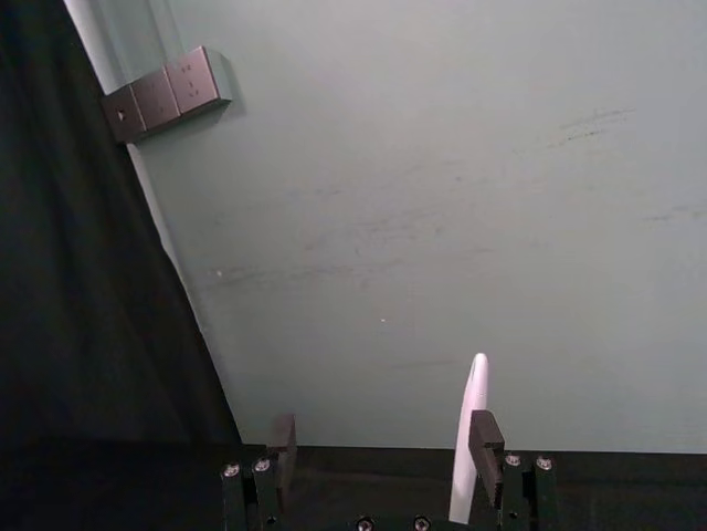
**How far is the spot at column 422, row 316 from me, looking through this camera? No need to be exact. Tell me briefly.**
Close to 75 cm.

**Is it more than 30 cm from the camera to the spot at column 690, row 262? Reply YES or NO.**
YES

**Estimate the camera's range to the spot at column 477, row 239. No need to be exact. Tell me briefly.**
68 cm or so.

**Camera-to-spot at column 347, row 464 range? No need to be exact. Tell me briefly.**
Depth: 46 cm.

